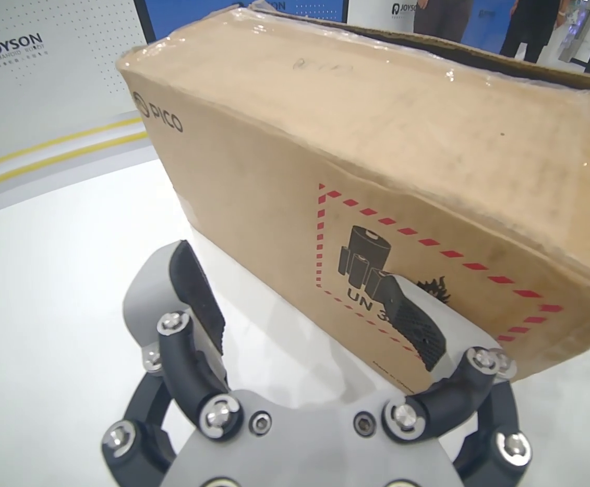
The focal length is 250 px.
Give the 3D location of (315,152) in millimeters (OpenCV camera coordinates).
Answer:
(8, -36, 100)

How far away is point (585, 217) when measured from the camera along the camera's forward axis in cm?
6.7

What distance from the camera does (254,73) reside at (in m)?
0.14

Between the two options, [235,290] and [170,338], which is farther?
[235,290]

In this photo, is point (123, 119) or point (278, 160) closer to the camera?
point (278, 160)

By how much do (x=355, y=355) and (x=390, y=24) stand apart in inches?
116.11

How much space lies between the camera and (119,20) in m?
1.41

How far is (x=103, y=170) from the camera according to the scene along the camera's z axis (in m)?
1.49

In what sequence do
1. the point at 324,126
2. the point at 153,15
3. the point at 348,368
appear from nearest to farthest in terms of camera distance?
1. the point at 324,126
2. the point at 348,368
3. the point at 153,15

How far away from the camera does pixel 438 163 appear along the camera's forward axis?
0.09m

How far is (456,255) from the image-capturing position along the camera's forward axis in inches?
3.30

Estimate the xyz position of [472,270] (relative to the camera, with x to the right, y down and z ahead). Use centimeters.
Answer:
(6.2, 0.9, 8.2)

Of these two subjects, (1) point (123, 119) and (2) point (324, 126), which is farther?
(1) point (123, 119)

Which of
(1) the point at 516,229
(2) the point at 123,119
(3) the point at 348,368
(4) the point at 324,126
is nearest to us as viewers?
(1) the point at 516,229

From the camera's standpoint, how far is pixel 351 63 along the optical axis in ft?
0.43

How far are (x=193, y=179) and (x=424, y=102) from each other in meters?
0.17

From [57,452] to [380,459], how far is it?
24.5 centimetres

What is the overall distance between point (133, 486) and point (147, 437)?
0.040 feet

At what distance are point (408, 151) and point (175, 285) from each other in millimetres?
97

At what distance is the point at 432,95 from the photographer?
109 millimetres

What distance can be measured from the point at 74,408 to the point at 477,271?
28.1 centimetres

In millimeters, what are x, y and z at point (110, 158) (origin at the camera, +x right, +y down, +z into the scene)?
(-1138, -519, 1566)

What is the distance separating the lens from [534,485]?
132mm
